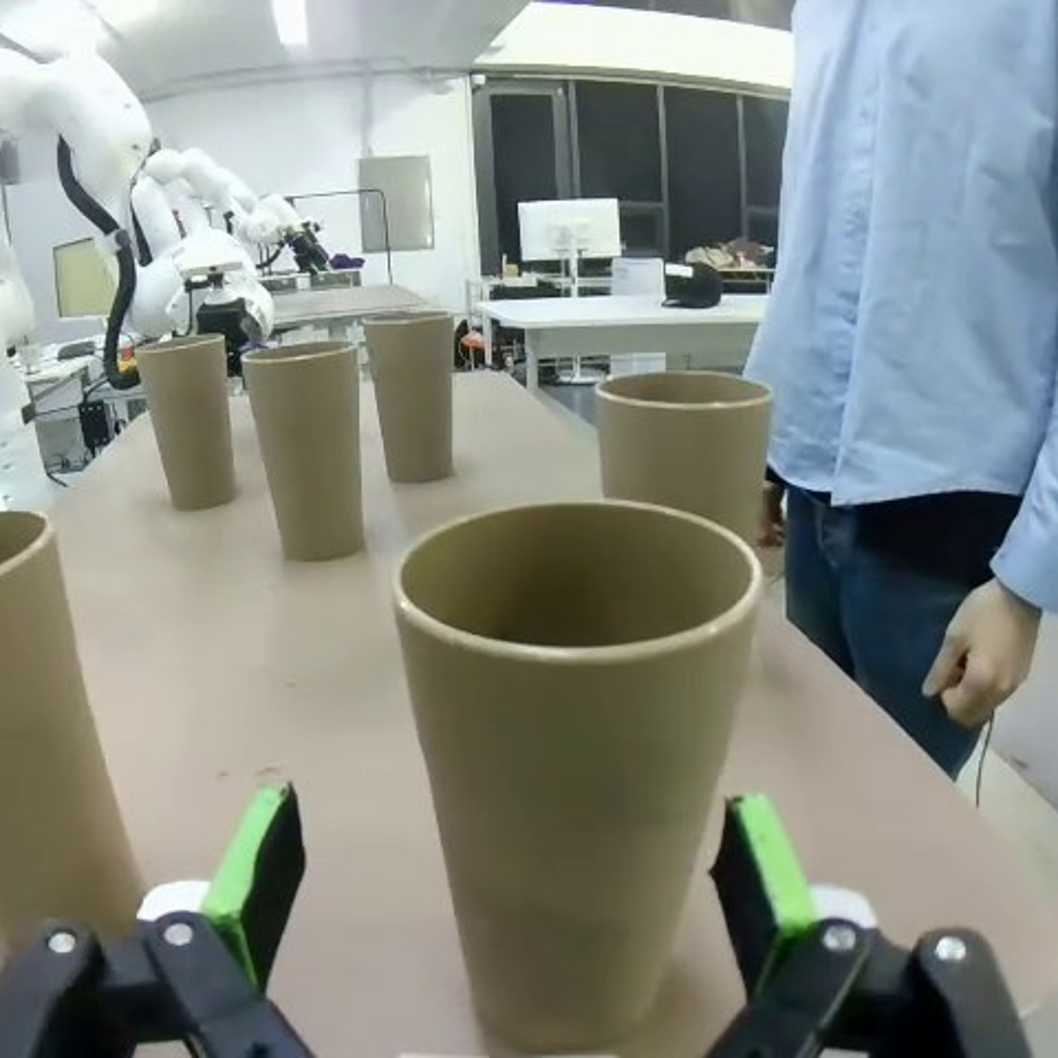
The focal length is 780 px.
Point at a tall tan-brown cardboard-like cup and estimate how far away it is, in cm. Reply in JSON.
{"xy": [574, 699], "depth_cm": 15.0}
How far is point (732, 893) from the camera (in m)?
0.120
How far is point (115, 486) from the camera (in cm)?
83.4
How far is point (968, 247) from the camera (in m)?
0.485
